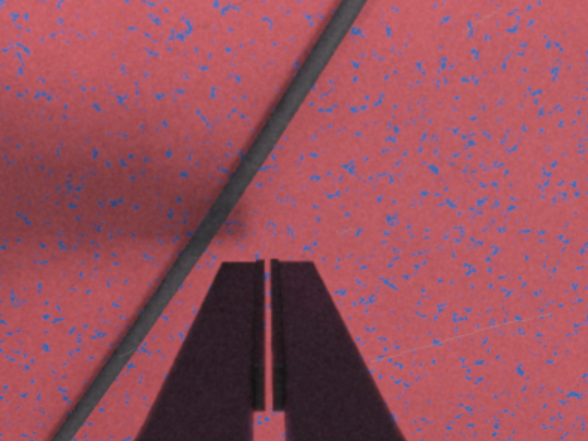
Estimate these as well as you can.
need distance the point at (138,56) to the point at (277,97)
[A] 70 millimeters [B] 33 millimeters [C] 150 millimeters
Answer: B
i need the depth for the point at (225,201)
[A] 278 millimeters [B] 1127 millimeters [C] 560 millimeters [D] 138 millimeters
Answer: D
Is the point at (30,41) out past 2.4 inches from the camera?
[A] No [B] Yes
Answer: B
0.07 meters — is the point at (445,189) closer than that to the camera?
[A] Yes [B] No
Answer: B
